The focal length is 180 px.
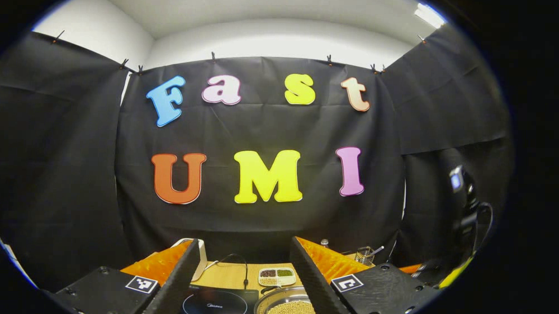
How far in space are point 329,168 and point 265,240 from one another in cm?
53.3

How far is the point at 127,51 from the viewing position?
843mm

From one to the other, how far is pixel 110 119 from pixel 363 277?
4.019 feet

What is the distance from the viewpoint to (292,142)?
0.930 m

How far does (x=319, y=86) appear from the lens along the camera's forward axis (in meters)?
1.007

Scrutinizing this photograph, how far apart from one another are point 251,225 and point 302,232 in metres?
0.264

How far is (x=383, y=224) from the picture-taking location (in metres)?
0.870

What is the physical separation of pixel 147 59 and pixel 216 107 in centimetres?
104.9

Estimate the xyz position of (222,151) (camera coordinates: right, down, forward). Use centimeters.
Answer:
(-28.6, -3.2, 86.2)

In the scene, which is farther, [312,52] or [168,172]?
[312,52]

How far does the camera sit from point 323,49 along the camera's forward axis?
1.168 m

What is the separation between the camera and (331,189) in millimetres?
906

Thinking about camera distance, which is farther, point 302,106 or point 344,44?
point 344,44

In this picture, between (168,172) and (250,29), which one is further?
(250,29)

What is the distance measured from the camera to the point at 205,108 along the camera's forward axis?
882 mm

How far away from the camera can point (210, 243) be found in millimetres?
749

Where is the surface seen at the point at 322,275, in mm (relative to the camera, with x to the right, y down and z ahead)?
(29, 77, 81)

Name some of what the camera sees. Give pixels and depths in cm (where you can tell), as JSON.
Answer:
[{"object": "white wall", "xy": [278, 41], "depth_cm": 115.1}, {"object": "pot", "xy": [288, 311]}]
